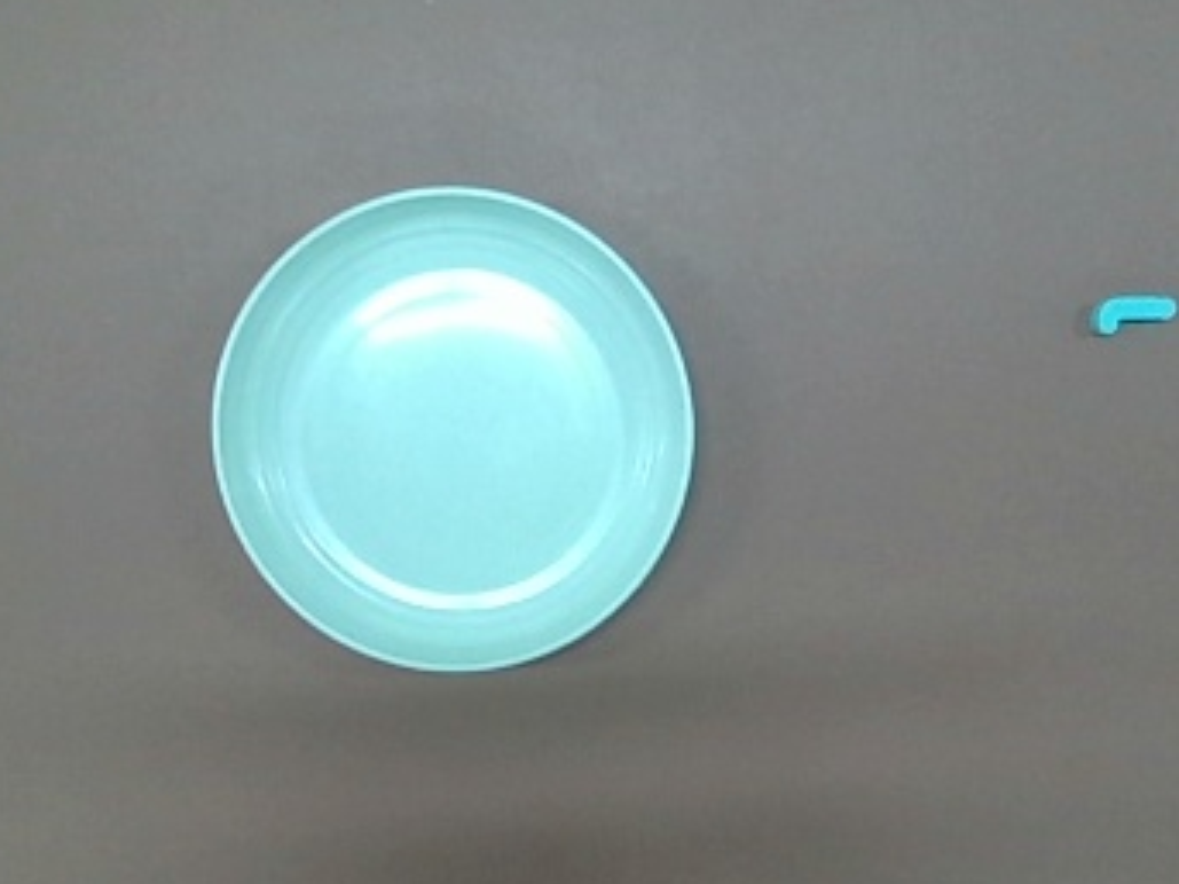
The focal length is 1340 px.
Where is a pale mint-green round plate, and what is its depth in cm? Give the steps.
Position in the image: (458, 435)
Opposite edges: (453, 187), (453, 669)
Size in pixels = 669 - 187 = 482 px
Physical size: about 19.7 cm
Depth = focal length * physical size / size in pixels = 1340 * 19.7 / 482 = 54.8 cm
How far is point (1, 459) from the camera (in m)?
0.576
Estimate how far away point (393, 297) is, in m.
0.559
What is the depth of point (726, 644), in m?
0.585
